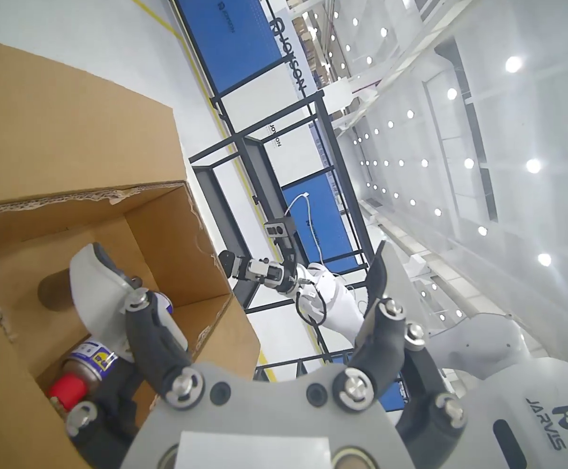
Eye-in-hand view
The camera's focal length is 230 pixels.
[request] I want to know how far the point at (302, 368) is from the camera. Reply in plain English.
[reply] As far as I can tell, the point at (302, 368) is 1.68 m from the camera.
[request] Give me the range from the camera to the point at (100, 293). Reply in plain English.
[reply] From where the picture was taken, the point at (100, 293) is about 0.08 m away.
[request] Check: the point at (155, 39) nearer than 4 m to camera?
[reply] Yes
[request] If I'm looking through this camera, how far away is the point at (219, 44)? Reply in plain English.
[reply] The point at (219, 44) appears at a camera distance of 2.64 m.
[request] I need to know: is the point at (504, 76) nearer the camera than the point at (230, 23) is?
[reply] No
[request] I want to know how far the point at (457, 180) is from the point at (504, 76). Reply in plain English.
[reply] The direct distance between the point at (457, 180) and the point at (504, 76) works out to 1.94 m.
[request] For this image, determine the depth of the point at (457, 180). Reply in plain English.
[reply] The camera is separated from the point at (457, 180) by 4.72 m.
